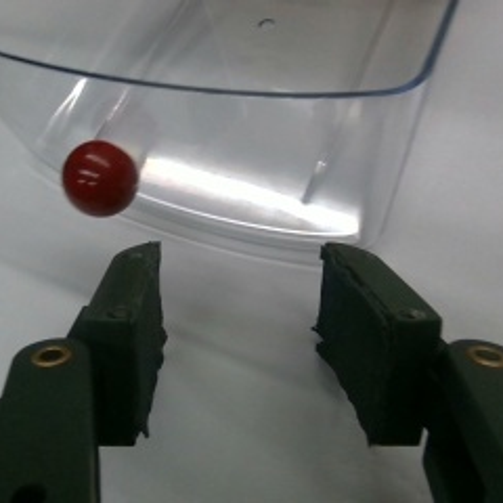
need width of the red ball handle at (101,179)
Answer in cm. 1.6 cm
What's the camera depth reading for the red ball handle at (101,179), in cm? 9.5 cm
